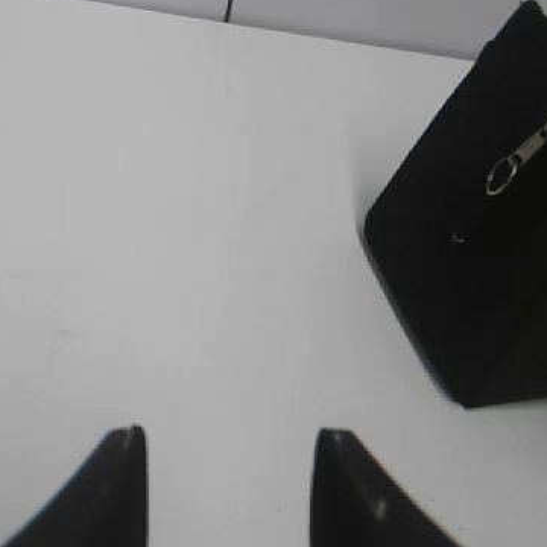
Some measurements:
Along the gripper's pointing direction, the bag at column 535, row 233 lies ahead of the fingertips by 10.0 inches.
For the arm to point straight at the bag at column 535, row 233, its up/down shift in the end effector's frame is 1.3 inches down.
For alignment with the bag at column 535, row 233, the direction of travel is right.
